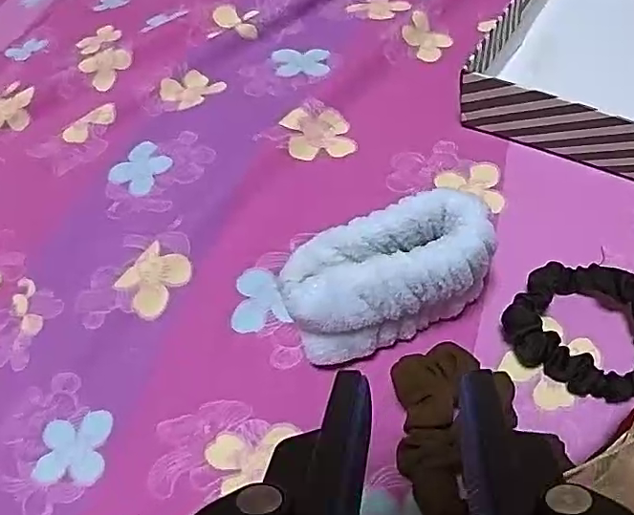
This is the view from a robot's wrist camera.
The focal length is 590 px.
which one is more distant the point at (562, 76) or the brown scrunchie near (429, 418)
Answer in a sentence. Answer: Between the point at (562, 76) and the brown scrunchie near (429, 418), the one lying at greater depth is the point at (562, 76).
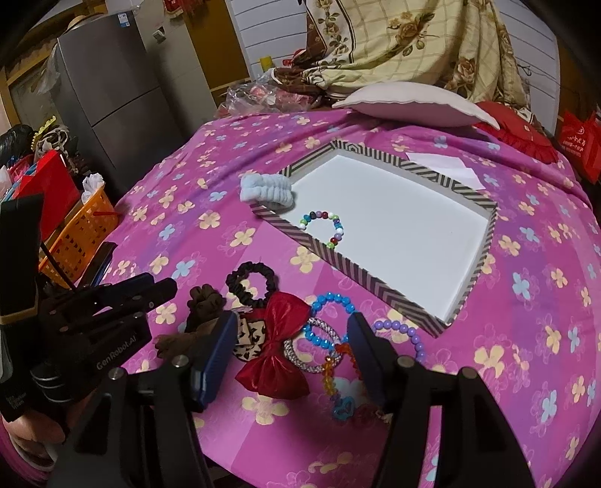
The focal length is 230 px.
which one is more distant the light blue scrunchie near (267, 190) or the striped tray near (338, 259)
Answer in a sentence. Answer: Between the light blue scrunchie near (267, 190) and the striped tray near (338, 259), the one lying at greater depth is the light blue scrunchie.
